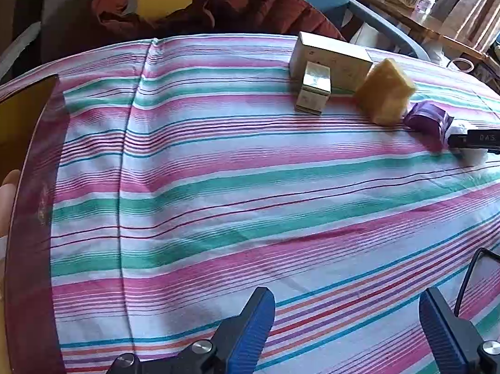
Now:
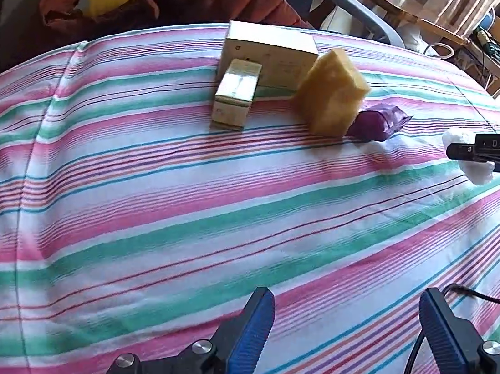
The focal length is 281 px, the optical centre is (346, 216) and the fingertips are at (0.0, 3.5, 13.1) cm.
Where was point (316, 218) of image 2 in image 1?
[383, 177]
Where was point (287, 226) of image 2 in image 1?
[362, 180]
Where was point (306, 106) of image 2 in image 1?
[368, 101]
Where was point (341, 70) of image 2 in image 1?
[395, 73]
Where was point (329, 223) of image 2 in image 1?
[392, 181]
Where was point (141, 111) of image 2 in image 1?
[236, 93]
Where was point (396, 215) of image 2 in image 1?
[439, 183]
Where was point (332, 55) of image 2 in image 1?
[386, 62]
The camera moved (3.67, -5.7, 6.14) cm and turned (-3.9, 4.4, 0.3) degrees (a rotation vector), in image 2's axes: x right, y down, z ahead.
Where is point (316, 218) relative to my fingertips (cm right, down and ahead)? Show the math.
In image 1: (383, 177)
Lens distortion: small
Without the rotation = (383, 177) rotated by (3.9, -4.4, -0.3) degrees = (361, 157)
Shift in y = 157 - 218 = -61 px
Pixels from centre = 157 - 216 = -59 px
Depth = (focal length · move down - pixels from centre · move ahead) / shift = (281 · (-5.7) - (-59) · 6.14) / (-61) = (-1601.7 - (-362.26)) / (-61) = -1239.44 / (-61) = 20.3 cm
Right of the camera = (x - centre x) · depth / focal length = (316 - 346) · 20.3 / 281 = -2.2 cm
Down from the camera = (y - centre y) · depth / focal length = (218 - 216) · 20.3 / 281 = 0.1 cm
Offset = (right, down, depth) - fingertips = (-2.2, 0.1, 20.3) - (0.0, 3.5, 13.1) = (-2.2, -3.4, 7.2) cm
Between the fingers? no
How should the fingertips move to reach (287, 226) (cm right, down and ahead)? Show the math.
In image 1: (362, 180)
Lens distortion: small
Without the rotation = (362, 180) rotated by (3.9, -4.4, -0.3) degrees = (340, 160)
Shift in y = 160 - 226 = -66 px
Pixels from centre = 160 - 216 = -56 px
Depth = (focal length · move down - pixels from centre · move ahead) / shift = (281 · (-5.7) - (-56) · 6.14) / (-66) = (-1601.7 - (-343.84)) / (-66) = -1257.86 / (-66) = 19.1 cm
Right of the camera = (x - centre x) · depth / focal length = (287 - 346) · 19.1 / 281 = -4.0 cm
Down from the camera = (y - centre y) · depth / focal length = (226 - 216) · 19.1 / 281 = 0.7 cm
Offset = (right, down, depth) - fingertips = (-4.0, 0.7, 19.1) - (0.0, 3.5, 13.1) = (-4.0, -2.8, 6.0) cm
Between the fingers? no
